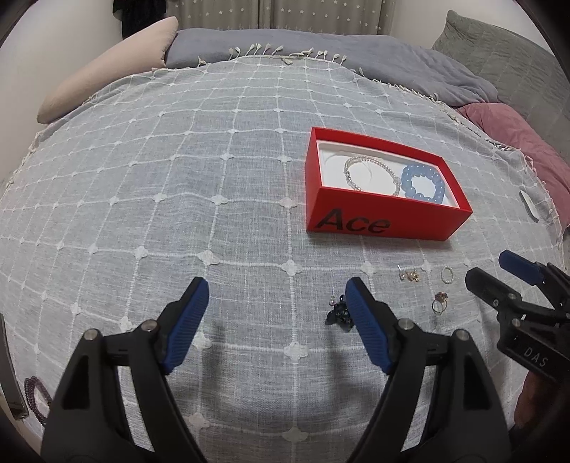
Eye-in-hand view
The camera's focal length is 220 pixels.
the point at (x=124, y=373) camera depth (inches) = 4.5
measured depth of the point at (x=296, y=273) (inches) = 7.1
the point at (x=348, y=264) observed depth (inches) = 7.3
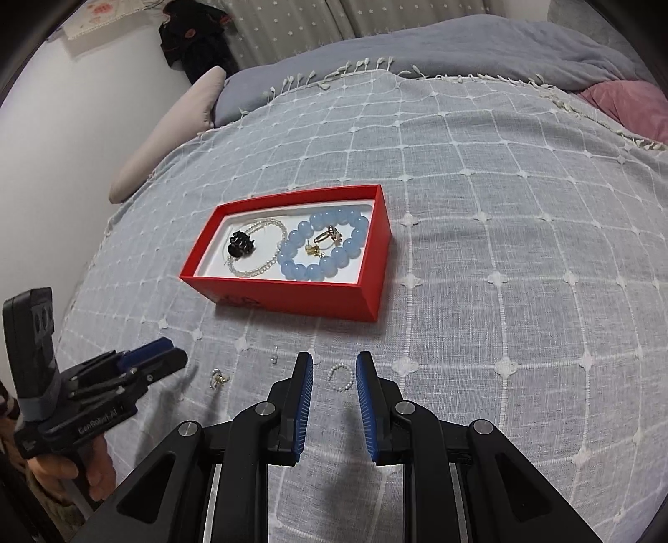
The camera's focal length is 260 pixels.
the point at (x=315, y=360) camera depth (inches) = 7.6
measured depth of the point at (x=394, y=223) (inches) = 9.2
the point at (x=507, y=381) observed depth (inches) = 5.4
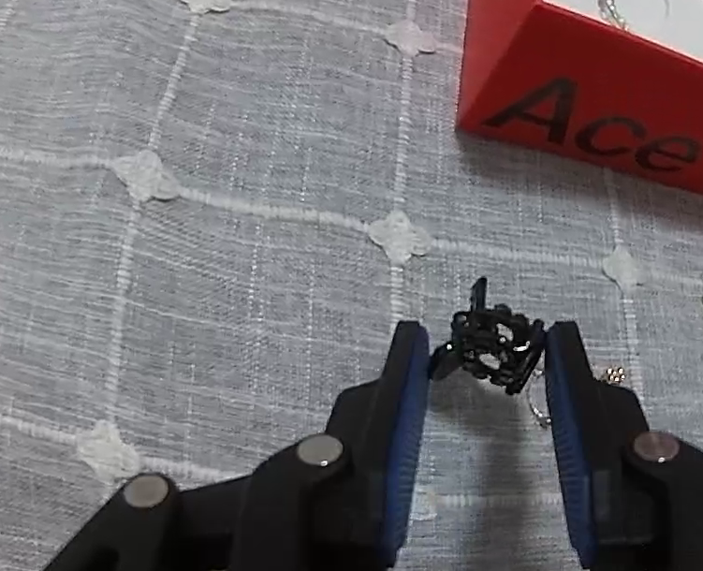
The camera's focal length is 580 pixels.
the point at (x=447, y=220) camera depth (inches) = 6.3
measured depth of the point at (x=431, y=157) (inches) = 6.5
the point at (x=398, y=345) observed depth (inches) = 4.5
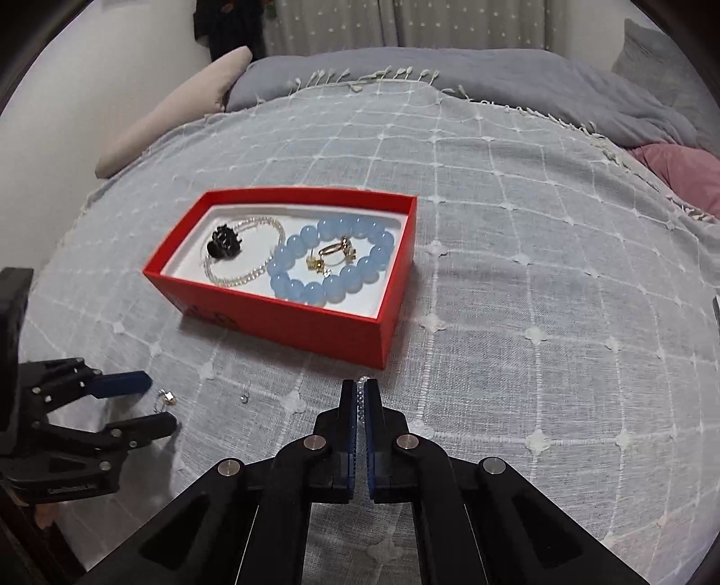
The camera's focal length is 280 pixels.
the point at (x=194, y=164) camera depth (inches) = 15.3
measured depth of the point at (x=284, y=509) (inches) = 2.0
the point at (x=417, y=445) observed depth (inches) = 3.0
